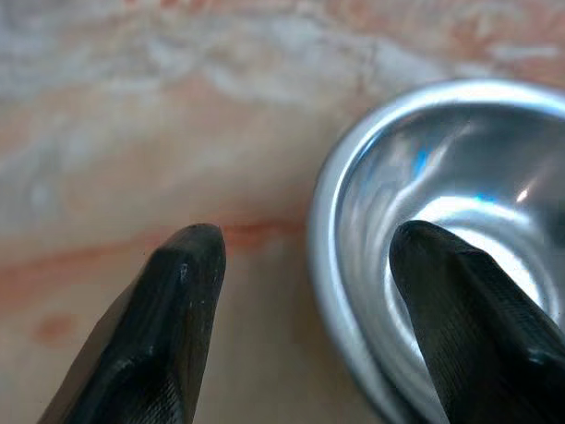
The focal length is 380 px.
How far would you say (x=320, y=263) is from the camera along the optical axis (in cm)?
10.2

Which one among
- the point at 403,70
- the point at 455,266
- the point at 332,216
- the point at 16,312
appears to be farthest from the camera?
the point at 403,70

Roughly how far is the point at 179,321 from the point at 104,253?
11.1cm

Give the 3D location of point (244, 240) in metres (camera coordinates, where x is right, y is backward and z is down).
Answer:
(-0.016, -0.161, 0.012)

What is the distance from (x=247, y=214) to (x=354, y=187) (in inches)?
2.34

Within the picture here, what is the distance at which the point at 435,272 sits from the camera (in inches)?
3.10

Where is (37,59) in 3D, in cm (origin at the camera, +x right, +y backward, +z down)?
(-14.6, -22.1, -9.1)

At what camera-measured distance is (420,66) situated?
233 millimetres

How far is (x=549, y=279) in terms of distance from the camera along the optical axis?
15.0cm

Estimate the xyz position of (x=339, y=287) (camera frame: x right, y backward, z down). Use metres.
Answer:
(0.015, -0.098, 0.020)

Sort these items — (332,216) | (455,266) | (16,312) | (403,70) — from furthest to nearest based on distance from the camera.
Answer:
1. (403,70)
2. (16,312)
3. (332,216)
4. (455,266)

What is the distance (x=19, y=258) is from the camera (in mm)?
154

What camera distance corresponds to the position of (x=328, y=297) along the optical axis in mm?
97

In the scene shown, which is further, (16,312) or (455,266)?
(16,312)

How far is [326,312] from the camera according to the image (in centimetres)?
9.6

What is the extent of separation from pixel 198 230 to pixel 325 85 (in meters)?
0.159

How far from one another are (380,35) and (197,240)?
21.8 centimetres

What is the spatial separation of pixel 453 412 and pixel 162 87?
20.4 cm

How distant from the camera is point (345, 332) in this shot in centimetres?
9.3

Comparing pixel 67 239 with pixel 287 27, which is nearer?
pixel 67 239

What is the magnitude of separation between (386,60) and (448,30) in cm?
5.6

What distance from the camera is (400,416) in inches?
3.18
